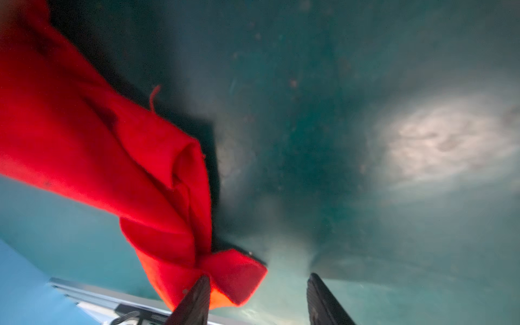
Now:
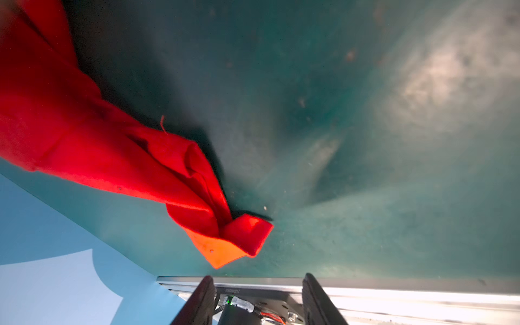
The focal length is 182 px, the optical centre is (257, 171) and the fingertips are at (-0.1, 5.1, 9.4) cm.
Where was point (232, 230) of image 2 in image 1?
[213, 266]
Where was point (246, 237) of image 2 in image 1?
[233, 280]
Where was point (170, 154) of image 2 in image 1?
[152, 148]
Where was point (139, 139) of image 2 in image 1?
[104, 110]
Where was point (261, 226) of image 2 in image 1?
[253, 270]
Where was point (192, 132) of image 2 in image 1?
[194, 124]
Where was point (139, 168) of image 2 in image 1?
[94, 157]
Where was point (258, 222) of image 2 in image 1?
[249, 263]
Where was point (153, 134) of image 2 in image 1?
[131, 109]
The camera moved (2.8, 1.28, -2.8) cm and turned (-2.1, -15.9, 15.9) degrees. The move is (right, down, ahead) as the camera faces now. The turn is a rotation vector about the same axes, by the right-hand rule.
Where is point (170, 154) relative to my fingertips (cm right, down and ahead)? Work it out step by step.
Match in image 1: (152, 148)
Lens distortion: small
Without the rotation = (152, 148) rotated by (2.1, 15.9, -15.9) degrees = (208, 164)
Shift in x = 208 - 170 = 38 px
Pixels from centre = 208 - 257 = -49 px
Depth = (focal length * move right - pixels from centre * move ahead) / shift = (182 * 2.8 - (-49) * (-2.8)) / 38 = (509.6 - 137.2) / 38 = 372.4 / 38 = 9.8 cm
Right of the camera = (x - centre x) * depth / focal length = (170 - 257) * 9.8 / 182 = -4.7 cm
Down from the camera = (y - centre y) * depth / focal length = (154 - 171) * 9.8 / 182 = -0.9 cm
From the fingertips = (right, down, depth) - fingertips = (-4.7, -0.9, 9.8) - (-0.1, 5.1, 9.4) = (-4.6, -6.0, 0.4) cm
Is that point where the fingertips would close? no
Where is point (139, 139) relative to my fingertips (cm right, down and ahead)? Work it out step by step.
Match in image 1: (104, 110)
Lens distortion: small
Without the rotation = (104, 110) rotated by (2.1, 15.9, -15.9) degrees = (165, 145)
Shift in x = 165 - 139 = 26 px
Pixels from centre = 165 - 257 = -92 px
Depth = (focal length * move right - pixels from centre * move ahead) / shift = (182 * 2.8 - (-92) * (-2.8)) / 26 = (509.6 - 257.6) / 26 = 252 / 26 = 9.7 cm
Right of the camera = (x - centre x) * depth / focal length = (139 - 257) * 9.7 / 182 = -6.3 cm
Down from the camera = (y - centre y) * depth / focal length = (139 - 171) * 9.7 / 182 = -1.7 cm
From the fingertips = (right, down, depth) - fingertips = (-6.3, -1.7, 9.7) - (-0.1, 5.1, 9.4) = (-6.2, -6.8, 0.3) cm
Is that point where the fingertips would close? no
